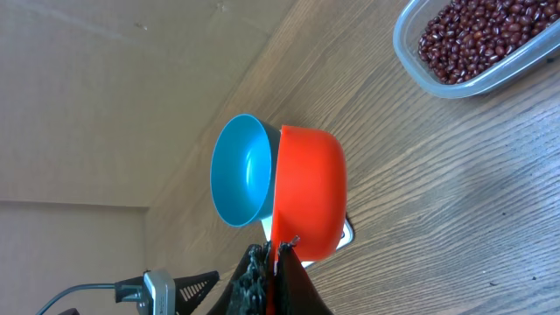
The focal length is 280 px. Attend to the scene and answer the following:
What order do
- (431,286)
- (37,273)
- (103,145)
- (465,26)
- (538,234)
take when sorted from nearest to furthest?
(538,234), (465,26), (431,286), (103,145), (37,273)

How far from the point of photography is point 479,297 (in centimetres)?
26.4

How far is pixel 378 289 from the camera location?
0.340m

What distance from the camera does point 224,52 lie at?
58.8 cm

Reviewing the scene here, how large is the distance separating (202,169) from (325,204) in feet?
2.193

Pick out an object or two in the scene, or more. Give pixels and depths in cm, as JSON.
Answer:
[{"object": "scoop", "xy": [305, 192], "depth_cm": 10.6}, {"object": "bowl", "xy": [241, 171], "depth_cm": 49.8}, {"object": "beans", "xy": [477, 35], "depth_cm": 24.8}, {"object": "tub", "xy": [410, 61], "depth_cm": 27.2}]

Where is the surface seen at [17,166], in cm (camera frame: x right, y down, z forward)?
(-62.9, 2.6, 68.1)

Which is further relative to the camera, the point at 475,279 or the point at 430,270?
the point at 430,270

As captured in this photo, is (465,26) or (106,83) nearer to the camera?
(465,26)

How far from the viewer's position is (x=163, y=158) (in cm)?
81.1

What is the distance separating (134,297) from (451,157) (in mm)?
388

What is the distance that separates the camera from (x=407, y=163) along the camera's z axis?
333mm

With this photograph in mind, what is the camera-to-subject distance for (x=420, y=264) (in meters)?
0.307

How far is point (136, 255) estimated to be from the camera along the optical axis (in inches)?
38.00

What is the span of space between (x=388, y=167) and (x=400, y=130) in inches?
1.84

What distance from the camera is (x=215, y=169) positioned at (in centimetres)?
48.3

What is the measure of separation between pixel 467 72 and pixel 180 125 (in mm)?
630

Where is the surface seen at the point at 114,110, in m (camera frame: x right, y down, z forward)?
(-0.364, -0.101, 0.629)
